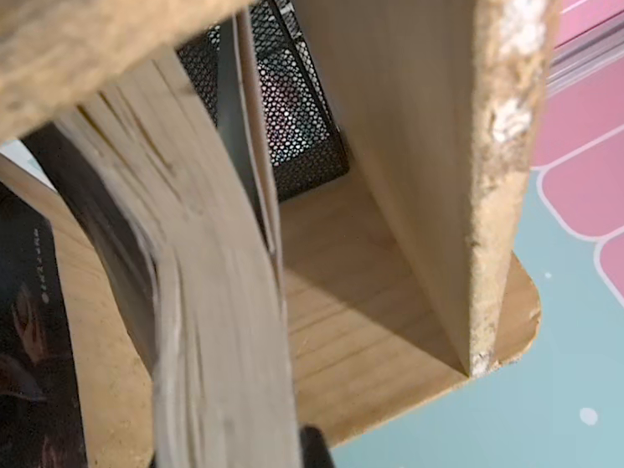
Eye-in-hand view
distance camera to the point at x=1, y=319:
24 cm
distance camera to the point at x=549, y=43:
9 cm
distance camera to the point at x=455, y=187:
15 cm
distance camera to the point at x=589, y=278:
71 cm
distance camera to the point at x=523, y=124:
11 cm
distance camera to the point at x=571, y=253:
72 cm
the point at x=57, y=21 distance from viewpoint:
5 cm
